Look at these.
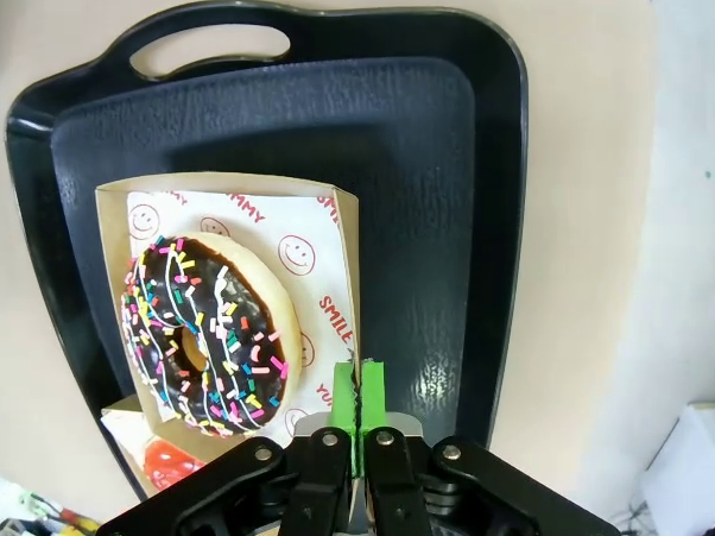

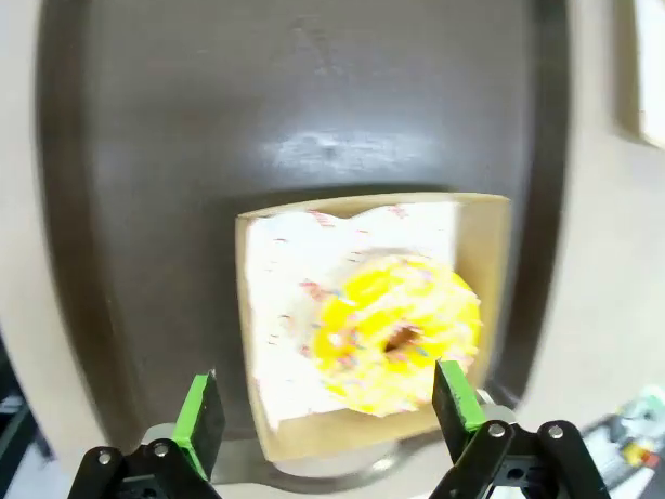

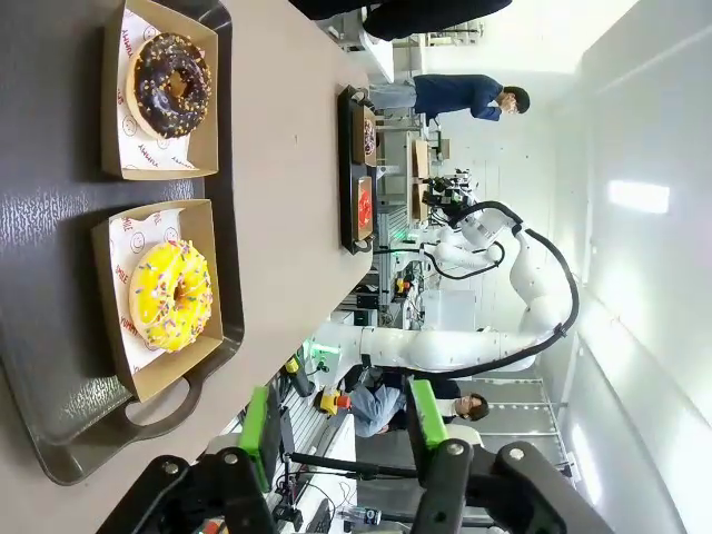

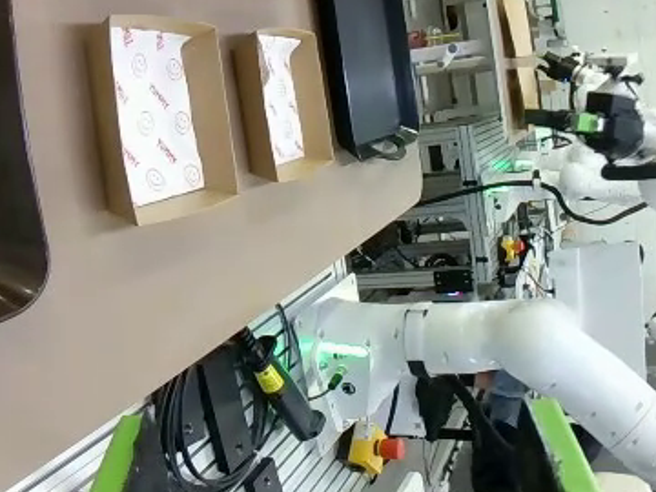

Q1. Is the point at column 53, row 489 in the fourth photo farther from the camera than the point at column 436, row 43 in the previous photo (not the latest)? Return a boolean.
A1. False

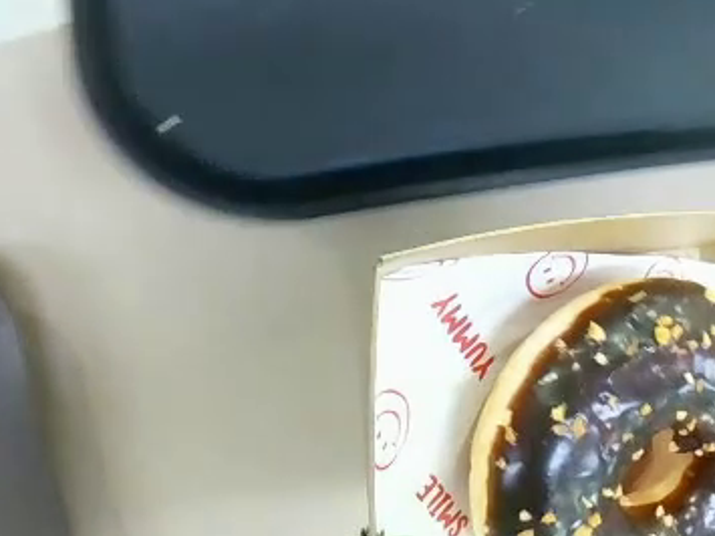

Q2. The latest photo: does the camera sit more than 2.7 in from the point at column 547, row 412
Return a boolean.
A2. True

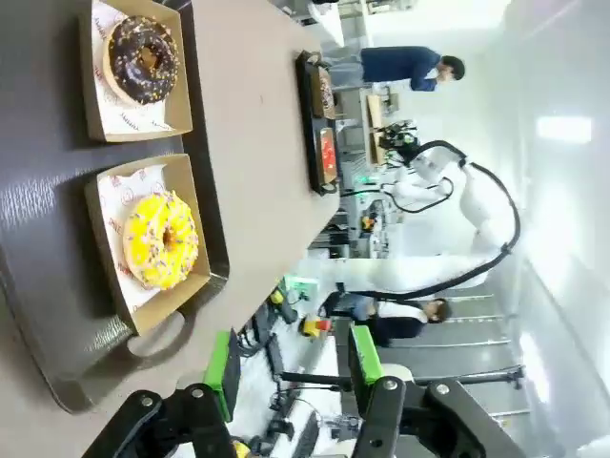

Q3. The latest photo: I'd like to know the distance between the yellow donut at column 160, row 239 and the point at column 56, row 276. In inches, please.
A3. 4

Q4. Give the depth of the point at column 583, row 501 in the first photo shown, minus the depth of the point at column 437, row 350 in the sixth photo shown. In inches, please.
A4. -83

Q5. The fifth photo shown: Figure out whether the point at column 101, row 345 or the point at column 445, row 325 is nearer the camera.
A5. point at column 445, row 325

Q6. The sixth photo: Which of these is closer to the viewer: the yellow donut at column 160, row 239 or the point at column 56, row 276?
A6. point at column 56, row 276

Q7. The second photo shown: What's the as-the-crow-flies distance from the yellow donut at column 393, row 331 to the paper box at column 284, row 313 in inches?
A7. 2

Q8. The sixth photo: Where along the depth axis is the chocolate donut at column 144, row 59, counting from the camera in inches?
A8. 11

